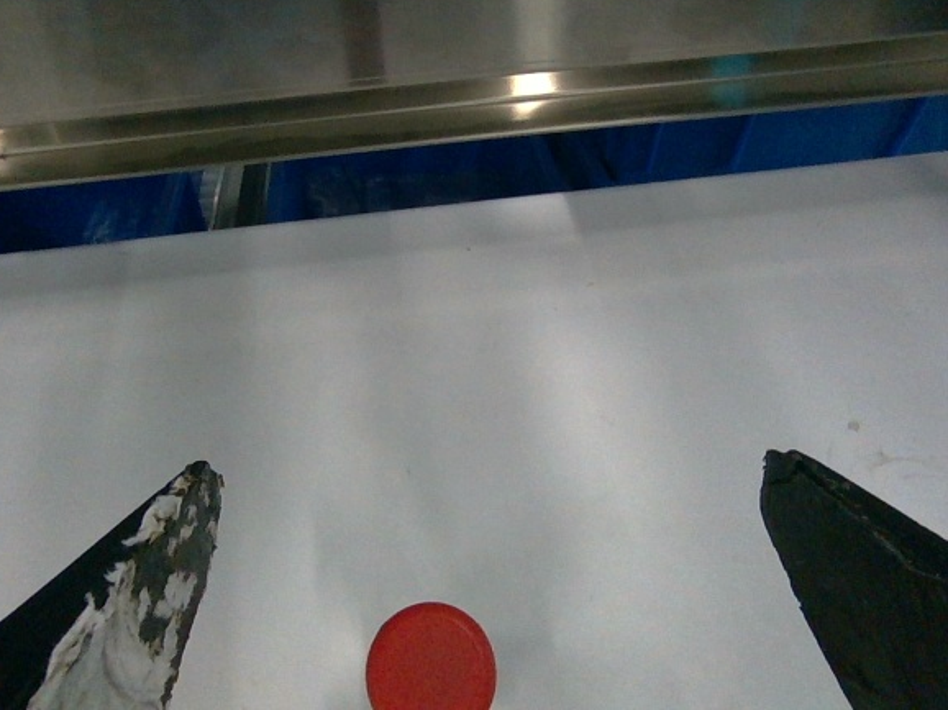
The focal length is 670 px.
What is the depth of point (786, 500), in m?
0.10
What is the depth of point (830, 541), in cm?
8.7
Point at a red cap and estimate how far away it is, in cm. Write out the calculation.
Location: (432, 663)
Edge pixels: (368, 655), (494, 655)
Span in the image = 494 - 368 = 126 px
Physical span ≈ 3.6 cm
Depth = focal length * physical span / span in the image = 670 * 3.6 / 126 = 19.1 cm
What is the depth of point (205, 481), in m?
0.09
